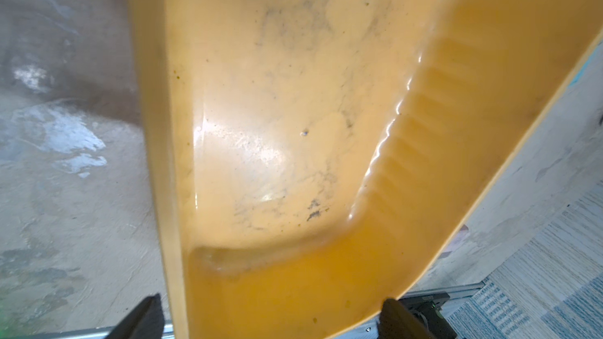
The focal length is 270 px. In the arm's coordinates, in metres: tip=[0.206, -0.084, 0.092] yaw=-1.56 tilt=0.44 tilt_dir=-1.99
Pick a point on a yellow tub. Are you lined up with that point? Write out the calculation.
Yellow tub: pixel (358, 57)
Where the gripper would land: (222, 173)
Error right in the picture ≈ 0.079 m
Error up in the picture ≈ 0.050 m
Picture right, in the arm's axes = (cos(yaw), sin(yaw)) = (cos(-1.56), sin(-1.56)) = (0.011, -1.000)
Picture up, in the arm's axes = (-sin(yaw), cos(yaw)) = (1.000, 0.011)
Move = error right · picture right + error up · picture up = 0.079 · (0.011, -1.000) + 0.050 · (1.000, 0.011) = (0.051, -0.078) m
Target = tip + move = (0.206, -0.084) + (0.051, -0.078) = (0.257, -0.162) m
Length of the move = √(0.051² + (-0.078)²) = 0.093 m
Lined up (within 0.02 m)? 0.093 ≥ 0.02, so no
